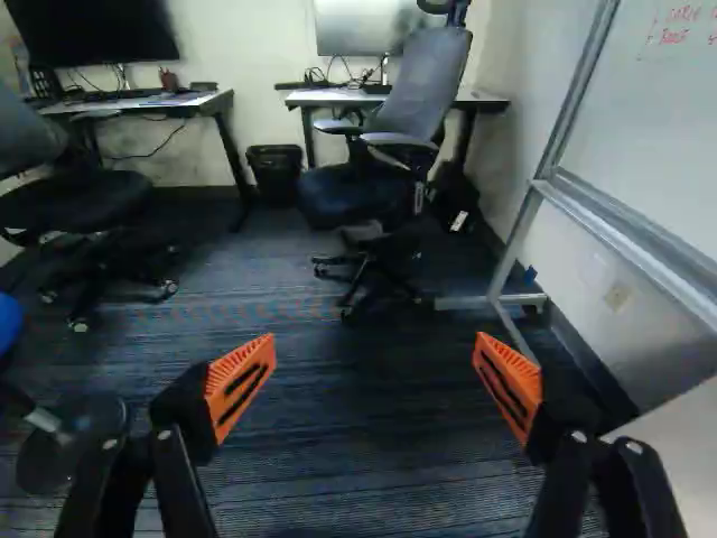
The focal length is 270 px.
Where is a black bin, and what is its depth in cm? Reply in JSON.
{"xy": [275, 165], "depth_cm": 186.6}
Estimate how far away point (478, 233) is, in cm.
181.8
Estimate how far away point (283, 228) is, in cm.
186.6
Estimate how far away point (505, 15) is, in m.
1.467
